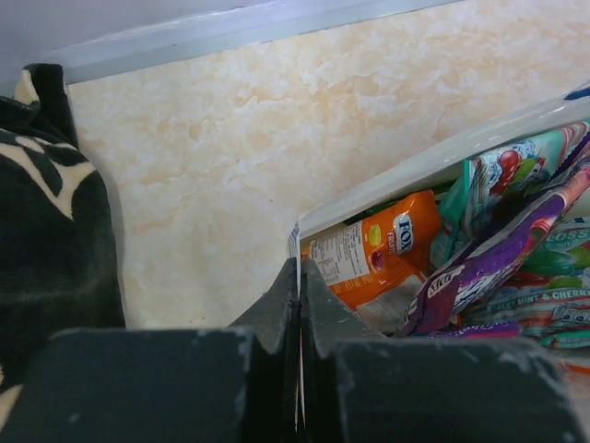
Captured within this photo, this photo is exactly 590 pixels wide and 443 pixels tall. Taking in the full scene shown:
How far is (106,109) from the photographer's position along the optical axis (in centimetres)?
41.1

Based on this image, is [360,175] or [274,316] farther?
[360,175]

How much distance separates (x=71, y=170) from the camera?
0.347m

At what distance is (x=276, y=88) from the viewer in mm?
410

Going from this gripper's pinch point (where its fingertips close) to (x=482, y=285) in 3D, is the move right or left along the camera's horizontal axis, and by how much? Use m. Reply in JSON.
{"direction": "right", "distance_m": 0.109}

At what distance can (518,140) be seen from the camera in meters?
0.247

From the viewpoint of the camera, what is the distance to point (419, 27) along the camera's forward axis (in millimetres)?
418

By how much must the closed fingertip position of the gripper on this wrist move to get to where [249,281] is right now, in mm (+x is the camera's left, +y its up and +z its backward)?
(54, -44, -234)

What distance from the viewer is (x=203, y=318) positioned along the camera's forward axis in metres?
0.379

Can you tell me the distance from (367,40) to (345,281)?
286mm

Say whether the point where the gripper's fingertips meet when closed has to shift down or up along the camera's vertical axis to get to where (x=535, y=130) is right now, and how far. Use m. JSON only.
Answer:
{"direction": "up", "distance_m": 0.083}

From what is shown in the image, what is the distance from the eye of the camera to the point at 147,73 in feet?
1.363

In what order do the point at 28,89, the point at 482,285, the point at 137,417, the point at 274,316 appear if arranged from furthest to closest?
the point at 28,89, the point at 482,285, the point at 274,316, the point at 137,417

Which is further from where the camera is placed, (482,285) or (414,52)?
(414,52)

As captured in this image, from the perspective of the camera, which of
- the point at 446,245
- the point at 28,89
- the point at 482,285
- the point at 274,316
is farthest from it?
the point at 28,89

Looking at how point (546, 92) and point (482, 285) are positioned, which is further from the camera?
point (546, 92)

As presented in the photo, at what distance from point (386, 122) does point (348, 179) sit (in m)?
0.079

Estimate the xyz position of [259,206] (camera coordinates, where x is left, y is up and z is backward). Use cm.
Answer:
(4.4, 1.7, -39.3)

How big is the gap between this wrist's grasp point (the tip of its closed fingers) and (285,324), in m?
0.067

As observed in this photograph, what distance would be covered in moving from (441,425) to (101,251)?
374 millimetres

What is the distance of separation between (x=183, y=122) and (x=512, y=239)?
0.345m

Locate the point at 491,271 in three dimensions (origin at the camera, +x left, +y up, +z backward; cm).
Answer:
(-11.4, -3.0, -21.3)

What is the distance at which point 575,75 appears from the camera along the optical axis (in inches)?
16.12

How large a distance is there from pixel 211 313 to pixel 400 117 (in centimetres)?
29.8

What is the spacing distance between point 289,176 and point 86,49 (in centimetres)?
28.4

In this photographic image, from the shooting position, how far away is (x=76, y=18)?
15.07 inches

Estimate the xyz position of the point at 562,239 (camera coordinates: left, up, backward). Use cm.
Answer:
(-21.8, -1.4, -29.5)
